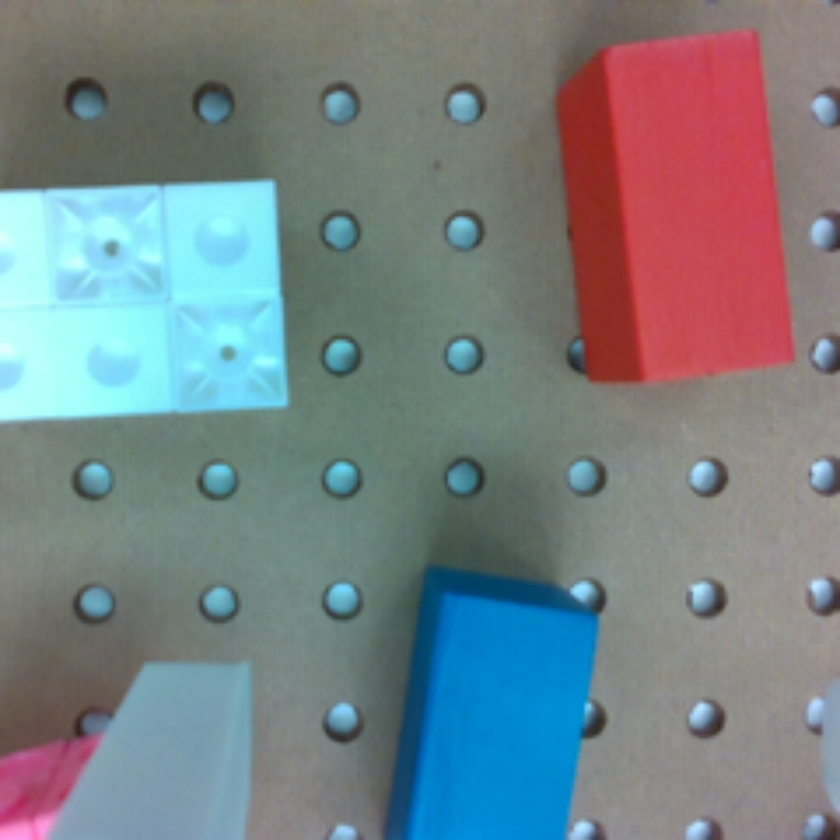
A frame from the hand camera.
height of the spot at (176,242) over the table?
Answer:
37 mm
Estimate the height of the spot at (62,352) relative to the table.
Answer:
38 mm
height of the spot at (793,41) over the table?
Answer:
0 mm
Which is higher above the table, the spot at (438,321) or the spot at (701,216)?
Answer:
the spot at (701,216)
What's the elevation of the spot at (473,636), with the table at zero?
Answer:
29 mm
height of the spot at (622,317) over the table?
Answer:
24 mm
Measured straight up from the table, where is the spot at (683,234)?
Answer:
30 mm
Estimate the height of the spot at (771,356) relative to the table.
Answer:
30 mm
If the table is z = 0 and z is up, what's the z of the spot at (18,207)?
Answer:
38 mm
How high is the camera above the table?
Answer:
219 mm
